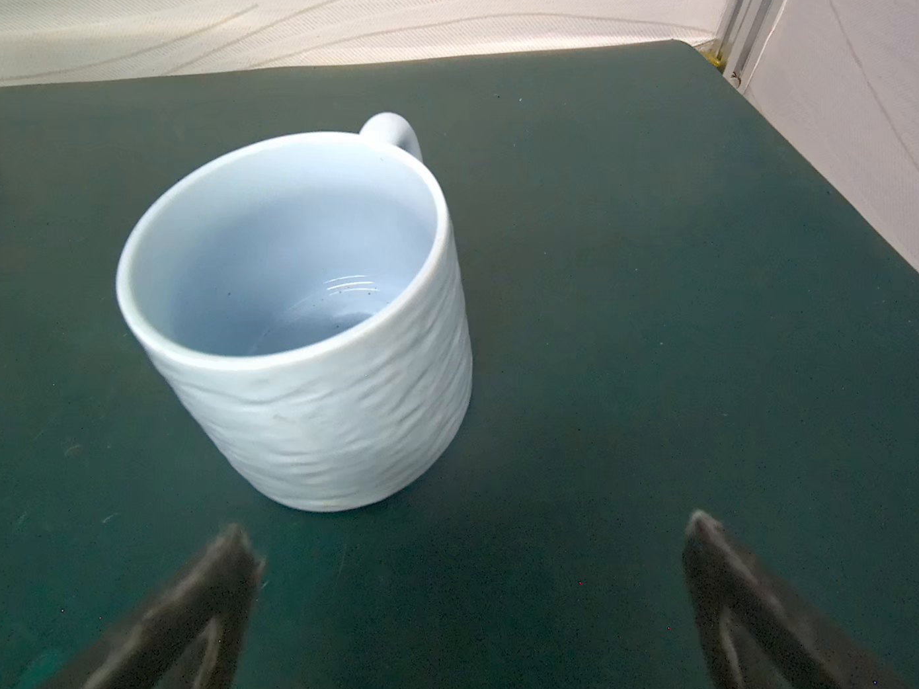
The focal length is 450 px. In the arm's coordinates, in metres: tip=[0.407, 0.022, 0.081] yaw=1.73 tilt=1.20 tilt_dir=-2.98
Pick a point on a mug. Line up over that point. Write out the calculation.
Mug: pixel (351, 418)
Spot straight below the gripper: (456, 618)
Gap right in the image ≈ -0.032 m
Gap up in the image ≈ 0.038 m
Image right, in the arm's axes = (cos(yaw), sin(yaw)) = (cos(1.73), sin(1.73)) = (-0.159, 0.987)
Image up, in the arm's axes = (-sin(yaw), cos(yaw)) = (-0.987, -0.159)
Move = gap right · image right + gap up · image up = -0.032 · (-0.159, 0.987) + 0.038 · (-0.987, -0.159) = (-0.032, -0.038) m
Target = tip + move = (0.407, 0.022) + (-0.032, -0.038) = (0.375, -0.016) m
Length of the move = √((-0.032)² + (-0.038)²) = 0.050 m
Lined up before the move (within 0.02 m)? 0.050 ≥ 0.02, so no
